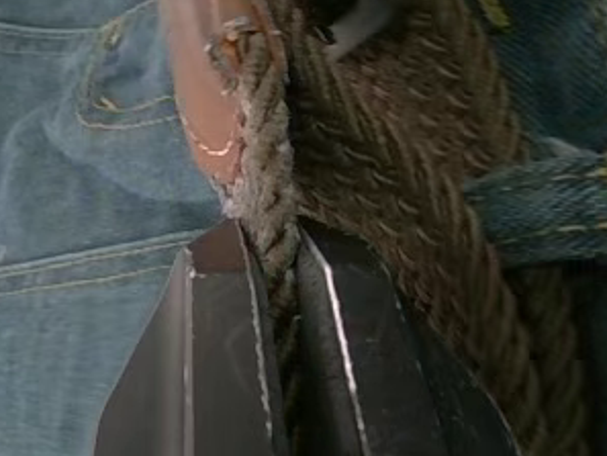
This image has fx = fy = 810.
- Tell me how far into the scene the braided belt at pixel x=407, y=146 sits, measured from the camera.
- ~99 mm
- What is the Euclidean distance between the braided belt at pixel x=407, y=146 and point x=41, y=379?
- ~148 mm
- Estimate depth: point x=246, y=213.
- ~89 mm
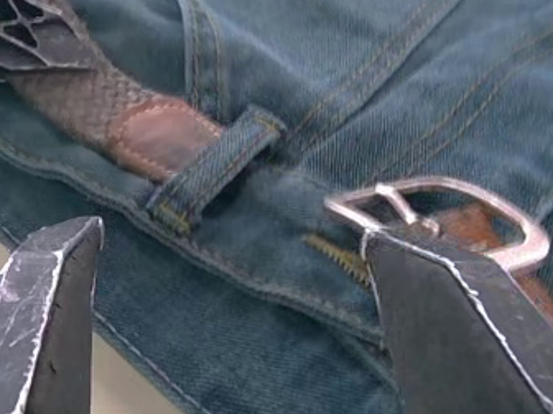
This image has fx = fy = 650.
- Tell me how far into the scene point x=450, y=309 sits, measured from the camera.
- ~79 mm
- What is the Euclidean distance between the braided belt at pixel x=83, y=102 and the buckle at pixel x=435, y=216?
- ~101 mm
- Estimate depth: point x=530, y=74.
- ~222 mm
